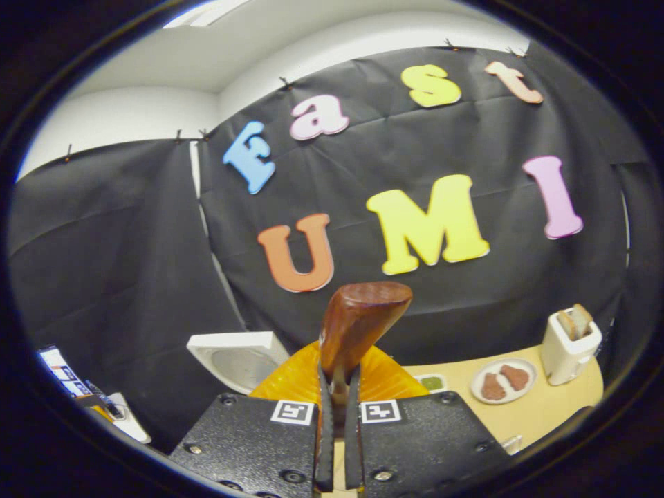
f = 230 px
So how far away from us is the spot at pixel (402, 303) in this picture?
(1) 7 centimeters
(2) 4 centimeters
1
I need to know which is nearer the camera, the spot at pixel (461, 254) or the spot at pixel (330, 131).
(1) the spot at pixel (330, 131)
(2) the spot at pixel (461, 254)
2
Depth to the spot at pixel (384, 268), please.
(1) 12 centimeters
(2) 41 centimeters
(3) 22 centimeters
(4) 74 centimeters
4
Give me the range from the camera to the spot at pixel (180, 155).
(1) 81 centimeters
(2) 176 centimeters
1
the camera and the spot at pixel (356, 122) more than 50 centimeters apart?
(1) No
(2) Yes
2
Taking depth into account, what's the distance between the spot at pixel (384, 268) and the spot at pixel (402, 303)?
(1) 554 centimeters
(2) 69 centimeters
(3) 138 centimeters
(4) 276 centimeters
2
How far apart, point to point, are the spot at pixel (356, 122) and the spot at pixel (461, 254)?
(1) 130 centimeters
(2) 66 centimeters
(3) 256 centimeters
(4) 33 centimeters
2
